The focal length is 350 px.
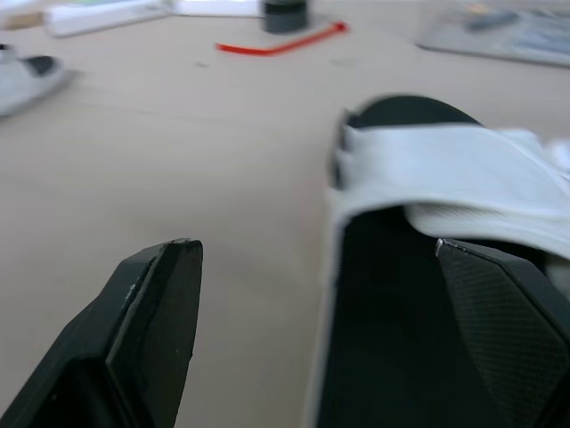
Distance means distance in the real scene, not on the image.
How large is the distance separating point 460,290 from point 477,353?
1.6cm

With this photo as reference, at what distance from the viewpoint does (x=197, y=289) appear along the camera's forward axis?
93mm

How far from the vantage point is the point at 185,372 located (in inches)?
3.09

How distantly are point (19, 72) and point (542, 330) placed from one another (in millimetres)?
414

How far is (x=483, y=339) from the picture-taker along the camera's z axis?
7.8 cm

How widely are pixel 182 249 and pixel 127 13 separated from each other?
55.0cm

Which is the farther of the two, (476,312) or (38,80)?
(38,80)

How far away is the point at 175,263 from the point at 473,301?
70 millimetres

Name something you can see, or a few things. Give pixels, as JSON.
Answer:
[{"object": "black footbed", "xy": [392, 294]}]

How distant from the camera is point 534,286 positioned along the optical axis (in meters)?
0.067

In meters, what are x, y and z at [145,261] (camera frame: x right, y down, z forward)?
(-0.029, 0.010, 0.072)

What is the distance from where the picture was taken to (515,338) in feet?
0.221

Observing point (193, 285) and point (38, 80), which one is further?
point (38, 80)

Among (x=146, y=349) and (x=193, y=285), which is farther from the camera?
(x=193, y=285)

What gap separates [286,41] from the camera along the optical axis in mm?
383

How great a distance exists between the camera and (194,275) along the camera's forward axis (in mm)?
90

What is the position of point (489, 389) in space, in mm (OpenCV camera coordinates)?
(45, 38, 76)

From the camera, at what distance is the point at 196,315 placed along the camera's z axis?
9.1cm
